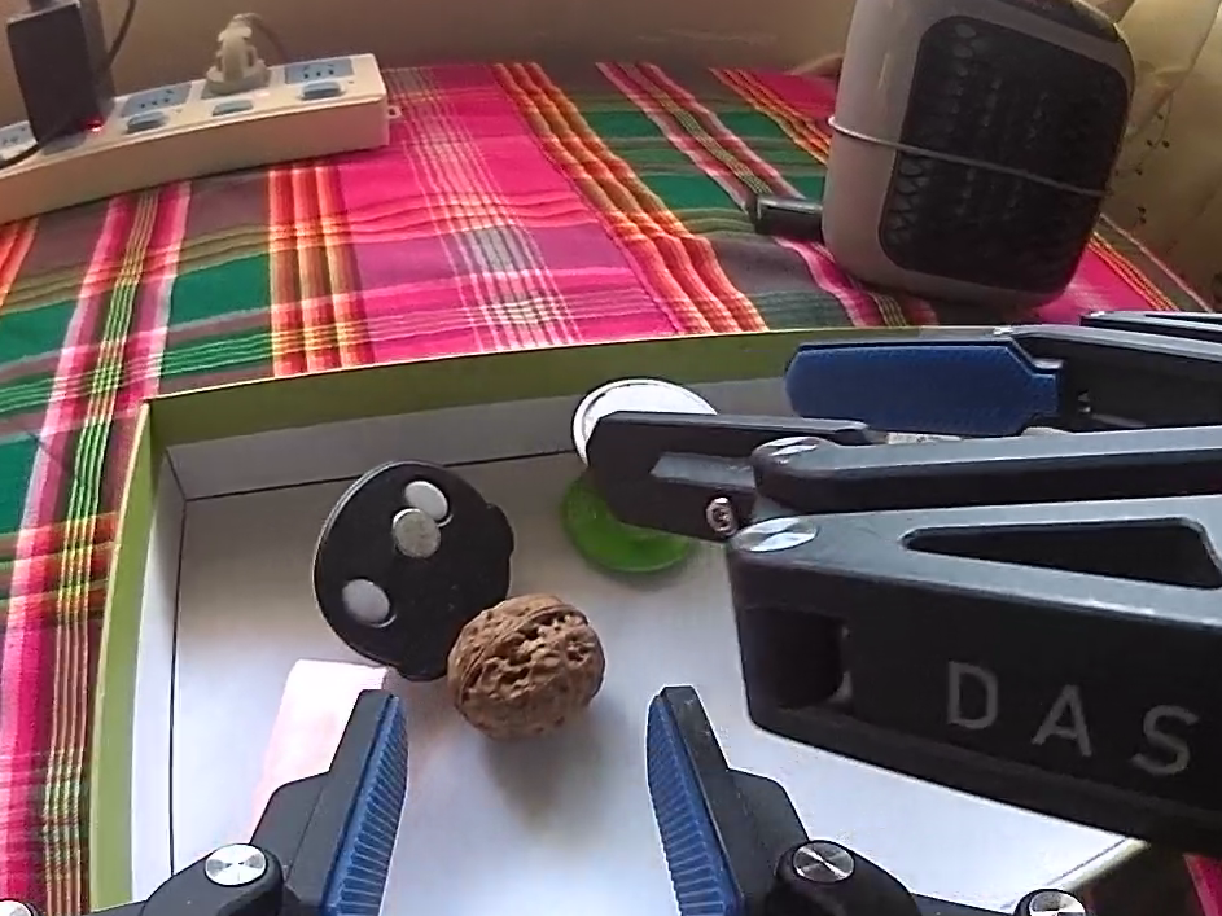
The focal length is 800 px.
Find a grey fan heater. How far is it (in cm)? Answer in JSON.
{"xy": [979, 134], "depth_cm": 21.9}
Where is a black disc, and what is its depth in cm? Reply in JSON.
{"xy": [415, 587], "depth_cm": 15.8}
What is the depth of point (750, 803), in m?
0.09
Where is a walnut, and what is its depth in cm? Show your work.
Pixel: (525, 684)
Opposite edges: (457, 708), (592, 626)
Apparent span = √((592 − 457)² + (708 − 626)²) = 158 px
Actual span ≈ 3.0 cm
Depth = focal length × actual span ÷ apparent span = 800 × 3.0 ÷ 158 = 15.2 cm
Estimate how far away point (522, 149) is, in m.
0.34
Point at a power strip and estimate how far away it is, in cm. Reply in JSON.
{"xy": [136, 147], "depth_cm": 29.8}
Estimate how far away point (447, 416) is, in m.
0.19
